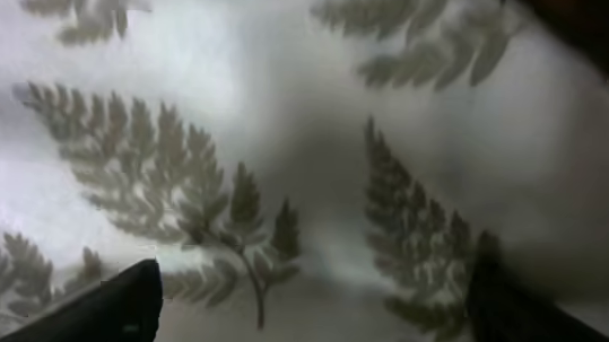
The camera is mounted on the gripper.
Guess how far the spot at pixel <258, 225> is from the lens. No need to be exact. 4 inches
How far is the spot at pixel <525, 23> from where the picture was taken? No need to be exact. 3 inches
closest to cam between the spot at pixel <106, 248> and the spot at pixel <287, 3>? the spot at pixel <287, 3>
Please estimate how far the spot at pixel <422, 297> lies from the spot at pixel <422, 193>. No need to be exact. 1 inch
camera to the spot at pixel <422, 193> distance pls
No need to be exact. 4 inches
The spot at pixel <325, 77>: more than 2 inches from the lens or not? yes
